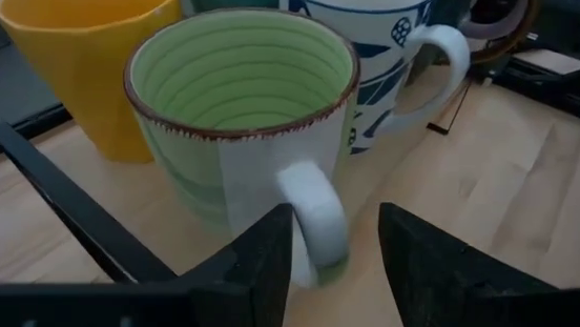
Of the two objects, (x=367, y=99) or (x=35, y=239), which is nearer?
(x=367, y=99)

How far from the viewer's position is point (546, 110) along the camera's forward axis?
0.51 m

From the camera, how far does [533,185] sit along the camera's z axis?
1.348 ft

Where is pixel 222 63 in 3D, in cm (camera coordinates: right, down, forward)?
(-3.3, -4.8, 16.6)

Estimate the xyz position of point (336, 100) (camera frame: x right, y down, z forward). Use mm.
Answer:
(16, -22, 117)

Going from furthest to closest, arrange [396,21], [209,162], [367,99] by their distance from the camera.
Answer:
[367,99] > [396,21] > [209,162]

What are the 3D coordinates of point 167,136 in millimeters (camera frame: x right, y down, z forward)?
(-40, -9, 113)

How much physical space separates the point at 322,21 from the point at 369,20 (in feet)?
0.07

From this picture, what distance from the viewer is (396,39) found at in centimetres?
16.5

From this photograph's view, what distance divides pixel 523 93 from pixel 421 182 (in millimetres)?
294

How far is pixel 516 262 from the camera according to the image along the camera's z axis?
342 millimetres

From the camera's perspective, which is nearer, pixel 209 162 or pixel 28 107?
pixel 209 162

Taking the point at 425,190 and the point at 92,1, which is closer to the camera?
the point at 92,1

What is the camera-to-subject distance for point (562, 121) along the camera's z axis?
0.50 m

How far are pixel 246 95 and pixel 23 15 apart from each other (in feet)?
0.38

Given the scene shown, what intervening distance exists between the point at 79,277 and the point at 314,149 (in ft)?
0.99

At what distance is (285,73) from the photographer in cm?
16.8

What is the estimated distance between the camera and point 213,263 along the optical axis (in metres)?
0.07

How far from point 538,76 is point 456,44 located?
490 mm

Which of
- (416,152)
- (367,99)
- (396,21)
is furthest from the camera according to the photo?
(416,152)

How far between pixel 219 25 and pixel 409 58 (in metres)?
0.10

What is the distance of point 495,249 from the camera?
0.35 metres

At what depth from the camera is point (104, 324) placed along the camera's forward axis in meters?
0.04
